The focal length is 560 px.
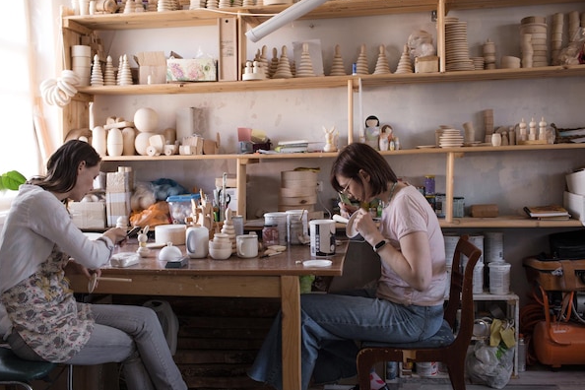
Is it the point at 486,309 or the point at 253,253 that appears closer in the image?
the point at 253,253

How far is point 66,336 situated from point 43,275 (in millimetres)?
245

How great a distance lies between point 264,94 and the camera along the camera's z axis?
381 cm

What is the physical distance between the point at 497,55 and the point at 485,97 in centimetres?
28

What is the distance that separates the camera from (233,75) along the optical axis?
3544 millimetres

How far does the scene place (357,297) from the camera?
2488 mm

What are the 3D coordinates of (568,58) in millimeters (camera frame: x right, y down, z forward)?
(1635, -808, 3358)

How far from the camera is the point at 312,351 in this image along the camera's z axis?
2.38 metres

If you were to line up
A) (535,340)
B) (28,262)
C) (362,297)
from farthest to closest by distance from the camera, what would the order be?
(535,340) → (362,297) → (28,262)

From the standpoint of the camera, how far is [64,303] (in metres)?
2.14

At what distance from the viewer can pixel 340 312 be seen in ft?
7.79

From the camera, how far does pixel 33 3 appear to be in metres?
3.73

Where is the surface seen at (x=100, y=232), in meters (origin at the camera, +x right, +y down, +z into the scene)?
(-1.24, 0.25, 3.64)

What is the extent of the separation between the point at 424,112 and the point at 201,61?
1473 mm

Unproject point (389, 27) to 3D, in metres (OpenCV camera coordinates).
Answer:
(0.63, -1.09, 3.68)

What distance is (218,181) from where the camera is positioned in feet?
11.7

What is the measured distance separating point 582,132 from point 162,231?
250 centimetres

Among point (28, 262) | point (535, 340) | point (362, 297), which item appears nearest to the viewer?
point (28, 262)

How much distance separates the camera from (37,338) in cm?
203

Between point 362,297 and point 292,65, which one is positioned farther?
point 292,65

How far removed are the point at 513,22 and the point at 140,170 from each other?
2.67 metres

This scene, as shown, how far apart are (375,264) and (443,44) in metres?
1.45

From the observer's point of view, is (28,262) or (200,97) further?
(200,97)
